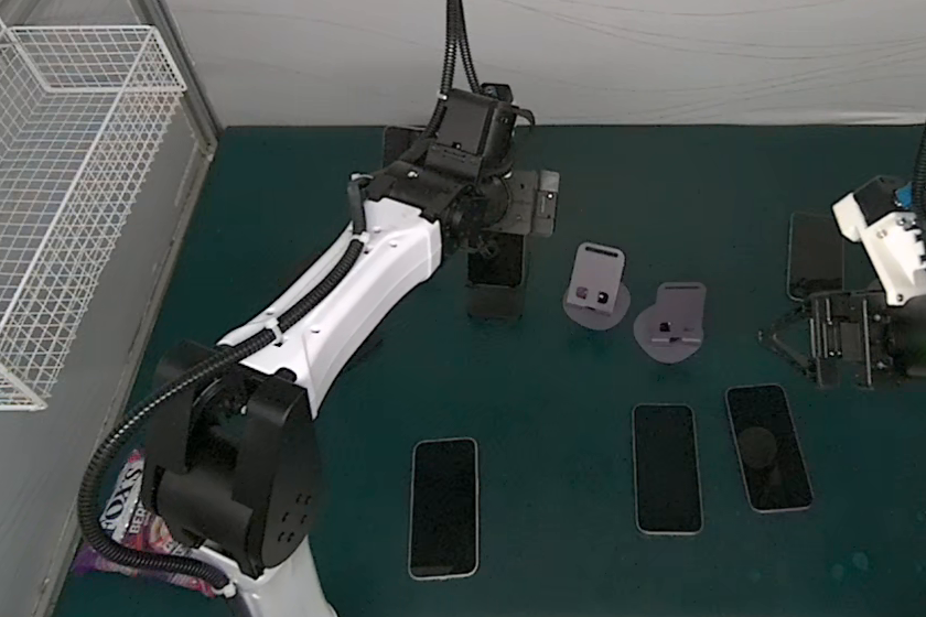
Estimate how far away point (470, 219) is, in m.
0.660
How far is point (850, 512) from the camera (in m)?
0.879
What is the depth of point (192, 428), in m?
0.473
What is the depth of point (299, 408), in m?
0.459
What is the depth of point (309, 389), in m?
0.468
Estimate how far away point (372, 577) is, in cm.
82.0
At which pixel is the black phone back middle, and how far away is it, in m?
(492, 266), 1.009 m
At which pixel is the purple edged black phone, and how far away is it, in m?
(770, 435), 0.950 m
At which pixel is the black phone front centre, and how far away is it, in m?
(444, 545), 0.846 m
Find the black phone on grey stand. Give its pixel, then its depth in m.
(666, 439), 0.935 m
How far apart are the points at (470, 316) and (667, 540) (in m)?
0.365
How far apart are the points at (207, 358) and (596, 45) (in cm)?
79.5
